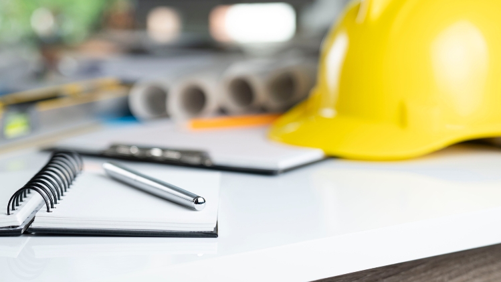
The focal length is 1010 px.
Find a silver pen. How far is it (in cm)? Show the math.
Position in the image: (154, 186)
Opposite edges: (103, 165), (205, 205)
Size in pixels = √((205 − 103)² + (205 − 165)²) = 110 px
Real size ≈ 8.3 cm
Distance = focal length × real size ÷ size in pixels = 1010 × 8.3 ÷ 110 = 76.2 cm
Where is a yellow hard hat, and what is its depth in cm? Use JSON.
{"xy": [433, 64], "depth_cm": 91.5}
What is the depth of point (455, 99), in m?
0.912
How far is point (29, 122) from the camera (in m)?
0.994
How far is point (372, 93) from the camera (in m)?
0.934
